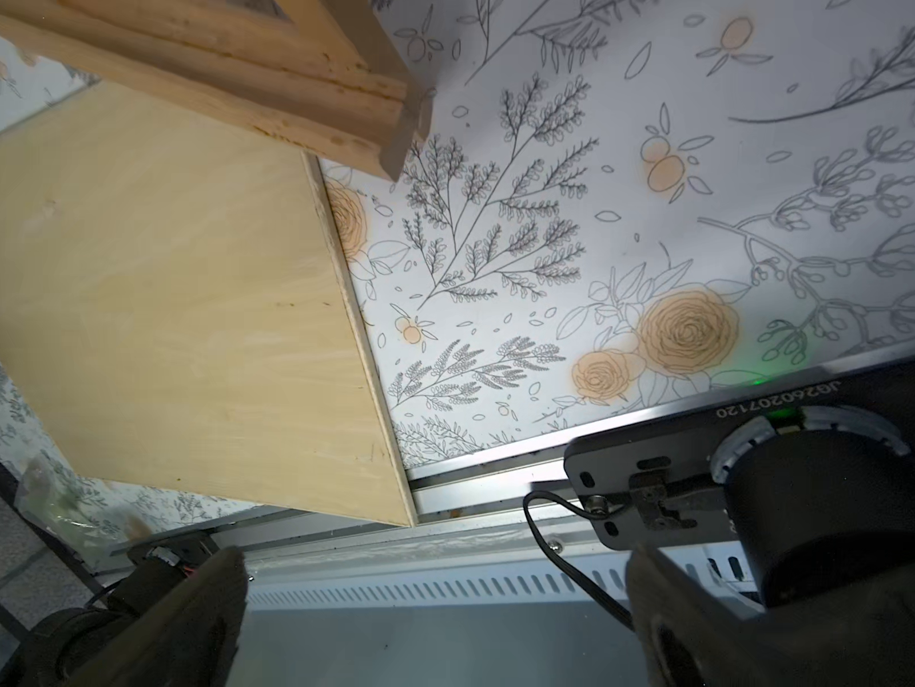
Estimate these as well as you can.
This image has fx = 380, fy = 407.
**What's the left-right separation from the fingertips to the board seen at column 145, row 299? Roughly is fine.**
Left: 22 cm.

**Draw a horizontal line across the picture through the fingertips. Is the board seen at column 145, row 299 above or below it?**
Above.

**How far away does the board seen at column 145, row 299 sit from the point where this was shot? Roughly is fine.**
Roughly 29 cm.

